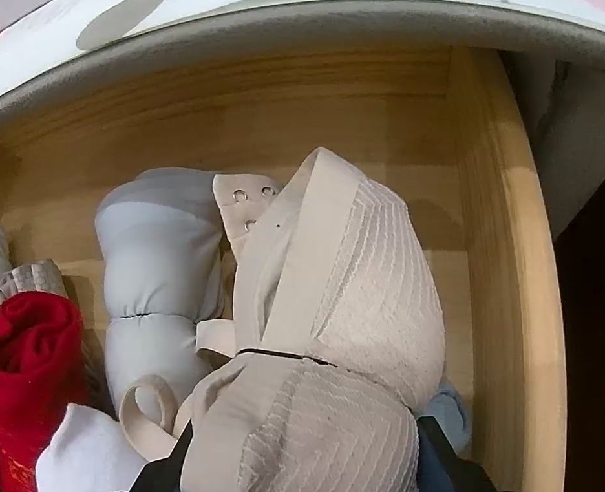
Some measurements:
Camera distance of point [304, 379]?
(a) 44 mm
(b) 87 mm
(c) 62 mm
(b)
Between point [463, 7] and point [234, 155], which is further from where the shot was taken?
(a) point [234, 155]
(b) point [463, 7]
(a)
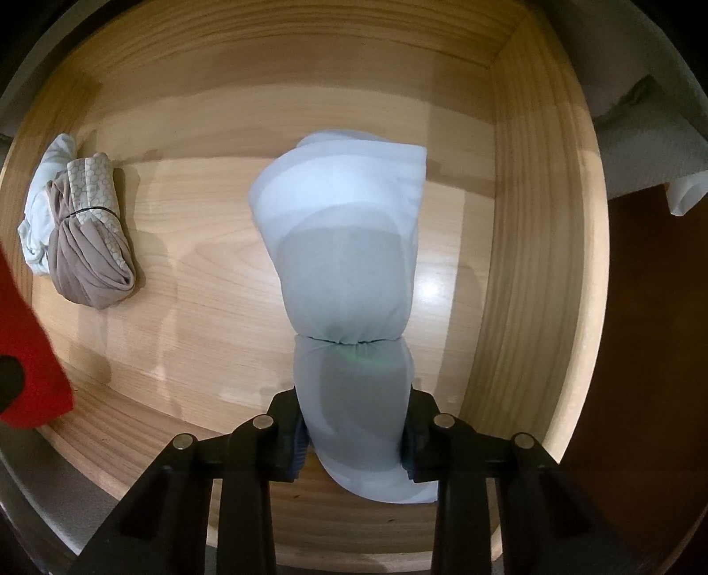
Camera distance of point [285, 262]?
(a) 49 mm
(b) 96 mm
(b)
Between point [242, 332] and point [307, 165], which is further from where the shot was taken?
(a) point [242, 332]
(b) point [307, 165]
(a)
